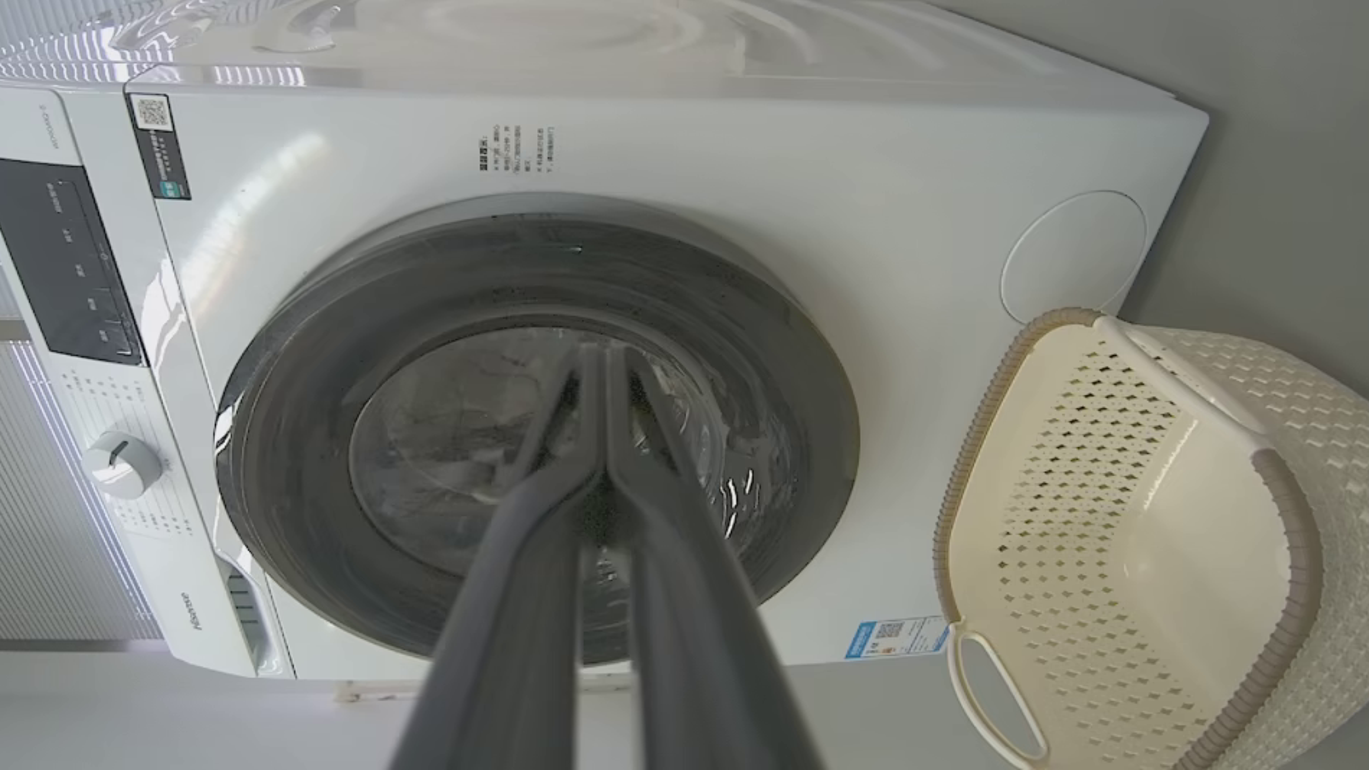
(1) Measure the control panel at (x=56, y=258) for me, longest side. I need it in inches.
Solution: About 5.8 in.
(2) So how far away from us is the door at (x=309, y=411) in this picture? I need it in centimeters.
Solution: Looks like 48.4 cm.
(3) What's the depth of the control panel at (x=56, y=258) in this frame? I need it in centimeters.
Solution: 46.0 cm or so.
